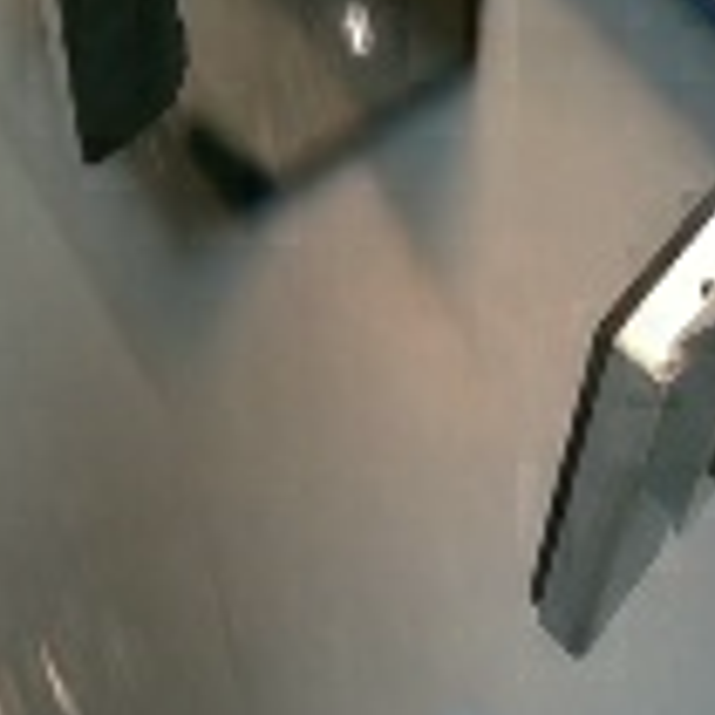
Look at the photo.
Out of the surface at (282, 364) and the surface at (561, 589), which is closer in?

the surface at (561, 589)

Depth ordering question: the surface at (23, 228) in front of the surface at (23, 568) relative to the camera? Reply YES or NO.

NO

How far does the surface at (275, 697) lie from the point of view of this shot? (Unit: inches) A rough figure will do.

approx. 9 inches

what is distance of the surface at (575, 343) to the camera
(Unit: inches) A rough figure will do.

approx. 12 inches

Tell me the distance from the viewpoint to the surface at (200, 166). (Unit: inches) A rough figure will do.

approx. 13 inches

